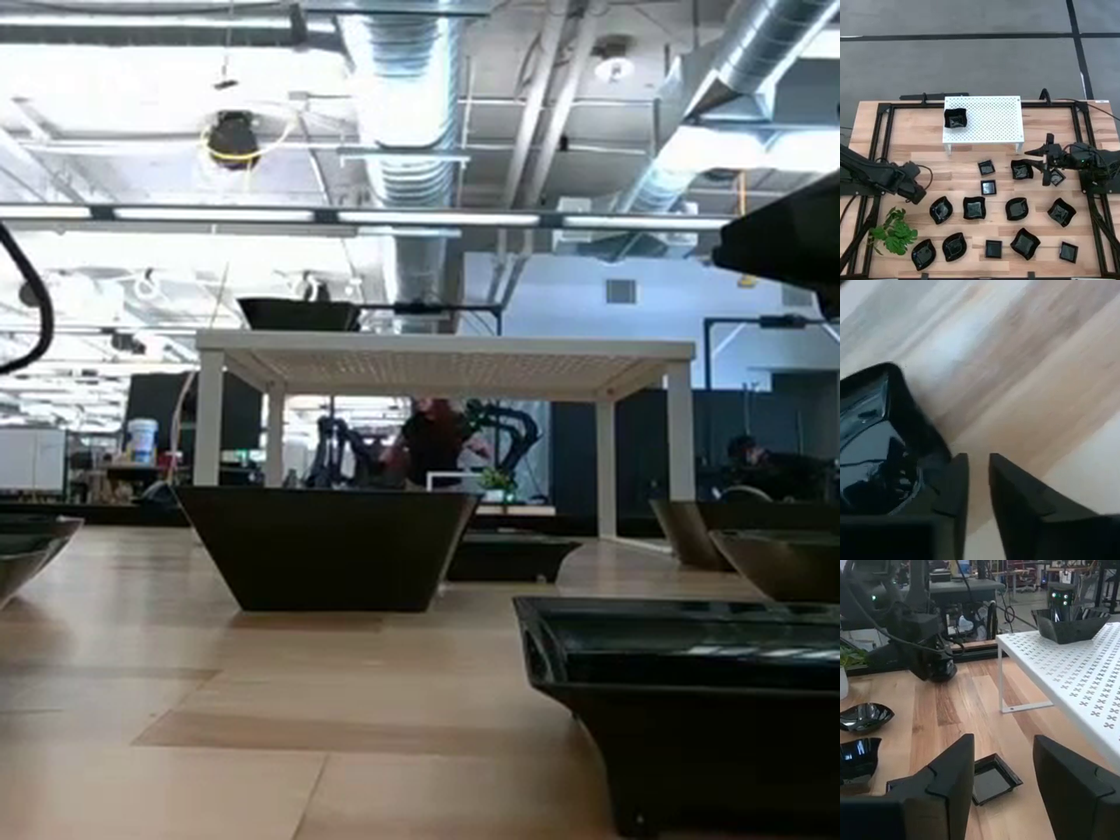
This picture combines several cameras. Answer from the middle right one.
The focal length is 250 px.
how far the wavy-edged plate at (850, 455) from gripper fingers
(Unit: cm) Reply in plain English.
The gap between the jaw tips and the wavy-edged plate at (850, 455) is about 5.4 cm.

